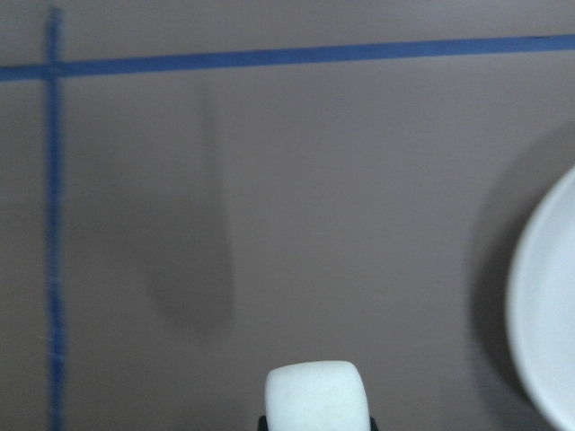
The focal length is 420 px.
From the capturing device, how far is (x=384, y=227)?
0.891 feet

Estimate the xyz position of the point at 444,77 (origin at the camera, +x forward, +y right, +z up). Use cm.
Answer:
(27.1, 10.1, 9.1)

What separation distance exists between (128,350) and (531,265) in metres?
0.265

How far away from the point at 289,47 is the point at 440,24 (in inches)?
3.91

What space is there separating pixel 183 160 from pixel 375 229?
0.131 m

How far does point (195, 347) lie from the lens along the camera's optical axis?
0.268m

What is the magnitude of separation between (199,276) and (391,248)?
125mm

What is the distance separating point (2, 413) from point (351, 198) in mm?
263

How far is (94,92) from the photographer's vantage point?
27.0cm

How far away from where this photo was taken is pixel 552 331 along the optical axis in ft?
0.885

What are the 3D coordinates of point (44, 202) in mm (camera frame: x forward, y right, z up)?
(269, -157, 10)

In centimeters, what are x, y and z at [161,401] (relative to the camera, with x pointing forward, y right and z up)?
(26.6, -8.1, -11.7)

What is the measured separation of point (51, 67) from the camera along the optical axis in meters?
0.271

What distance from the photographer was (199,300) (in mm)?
269

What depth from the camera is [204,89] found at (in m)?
0.272

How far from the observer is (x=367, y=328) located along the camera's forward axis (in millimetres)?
271

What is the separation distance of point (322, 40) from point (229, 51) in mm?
61

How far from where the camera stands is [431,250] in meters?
0.268
